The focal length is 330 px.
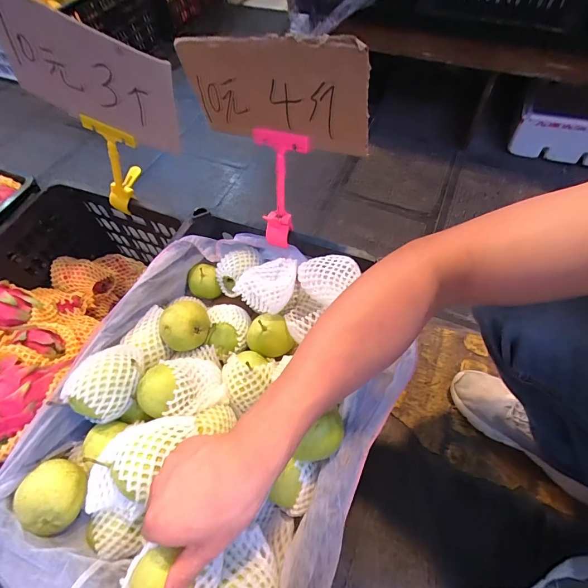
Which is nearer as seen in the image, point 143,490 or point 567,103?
point 143,490

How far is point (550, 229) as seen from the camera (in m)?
0.247

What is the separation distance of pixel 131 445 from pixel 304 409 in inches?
7.90

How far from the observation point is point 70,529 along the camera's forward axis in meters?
0.379

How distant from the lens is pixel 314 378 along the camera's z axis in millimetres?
287

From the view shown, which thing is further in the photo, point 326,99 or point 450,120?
point 450,120

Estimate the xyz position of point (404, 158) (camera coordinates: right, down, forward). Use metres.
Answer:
(0.349, -0.429, 1.062)

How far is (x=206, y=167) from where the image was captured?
3.627ft

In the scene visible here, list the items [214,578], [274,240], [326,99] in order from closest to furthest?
1. [214,578]
2. [326,99]
3. [274,240]

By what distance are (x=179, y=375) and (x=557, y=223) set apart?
399 mm

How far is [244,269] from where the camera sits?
53.7 centimetres

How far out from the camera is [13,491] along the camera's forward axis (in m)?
0.365

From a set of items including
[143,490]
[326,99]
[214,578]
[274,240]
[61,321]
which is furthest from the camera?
[61,321]

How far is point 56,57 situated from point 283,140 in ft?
1.032

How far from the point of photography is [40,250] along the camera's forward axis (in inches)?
27.16

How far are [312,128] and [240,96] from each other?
0.356ft

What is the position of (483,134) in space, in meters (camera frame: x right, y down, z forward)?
(0.566, -0.478, 1.001)

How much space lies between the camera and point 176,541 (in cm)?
25.1

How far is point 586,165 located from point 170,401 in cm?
126.0

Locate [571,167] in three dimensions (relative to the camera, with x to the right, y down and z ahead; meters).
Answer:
(0.819, -0.375, 0.988)

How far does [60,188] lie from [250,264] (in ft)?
1.428

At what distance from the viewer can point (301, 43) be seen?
0.362 metres
